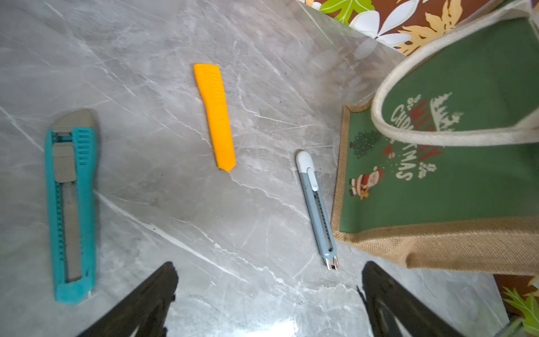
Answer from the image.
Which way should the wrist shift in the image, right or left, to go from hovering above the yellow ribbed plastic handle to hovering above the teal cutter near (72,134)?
left

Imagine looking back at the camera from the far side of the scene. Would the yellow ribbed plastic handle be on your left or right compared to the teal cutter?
left

